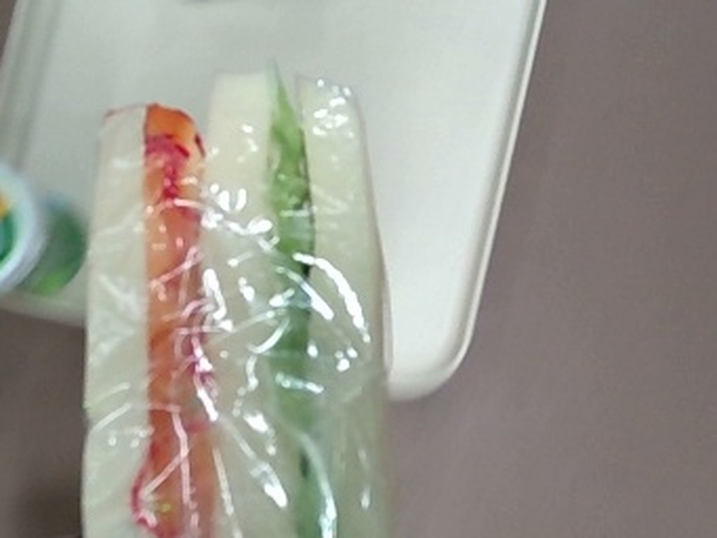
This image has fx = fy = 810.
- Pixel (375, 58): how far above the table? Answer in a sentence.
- Relative to the table, the height of pixel (375, 58) is 0.0 cm.
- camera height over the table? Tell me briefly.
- The camera is 42.4 cm above the table.
